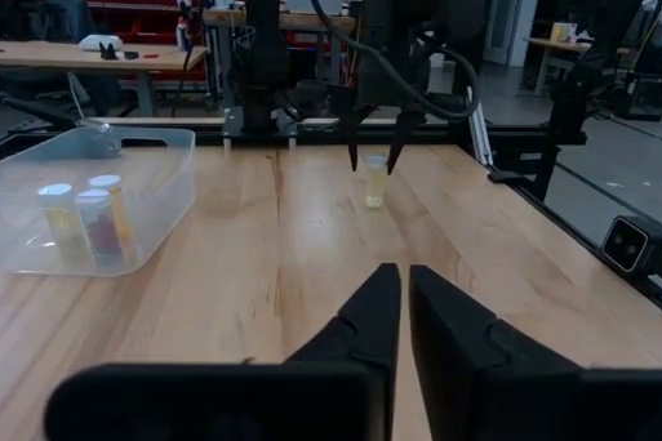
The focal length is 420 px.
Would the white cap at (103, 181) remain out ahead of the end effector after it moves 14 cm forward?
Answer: Yes
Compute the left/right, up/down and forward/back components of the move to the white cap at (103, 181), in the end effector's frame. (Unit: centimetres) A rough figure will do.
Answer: 26 left, 5 down and 28 forward
